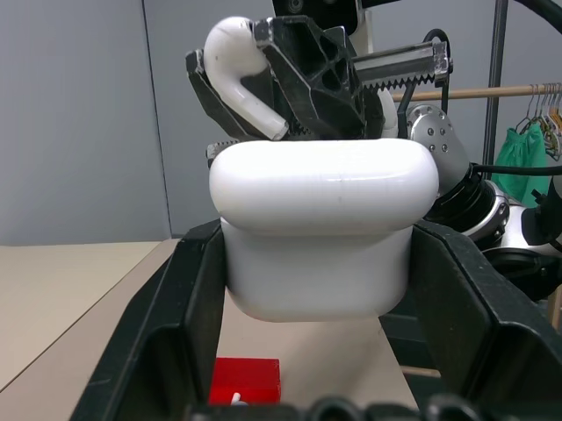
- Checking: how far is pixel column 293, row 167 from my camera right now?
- 2.9 inches
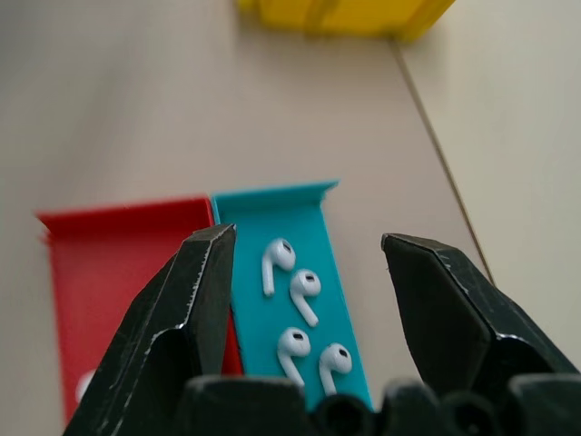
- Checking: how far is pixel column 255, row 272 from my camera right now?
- 7.5 inches
